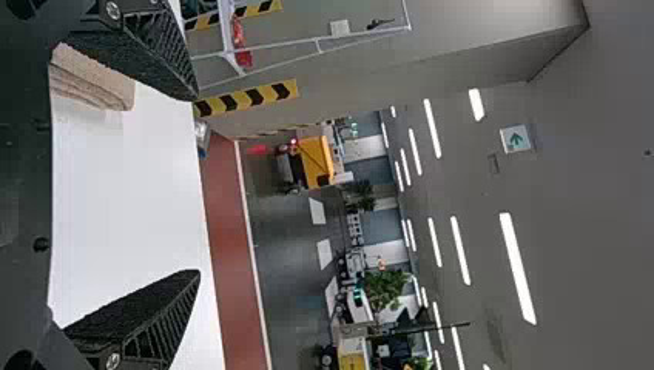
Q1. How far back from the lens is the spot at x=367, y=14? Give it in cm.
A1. About 226.2 cm

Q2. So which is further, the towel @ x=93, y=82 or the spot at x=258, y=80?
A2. The spot at x=258, y=80

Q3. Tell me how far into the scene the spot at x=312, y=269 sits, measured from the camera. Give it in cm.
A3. About 580.1 cm

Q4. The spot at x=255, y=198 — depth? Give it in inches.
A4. About 145.1 in

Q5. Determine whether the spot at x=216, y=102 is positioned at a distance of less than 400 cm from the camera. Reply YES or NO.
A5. YES

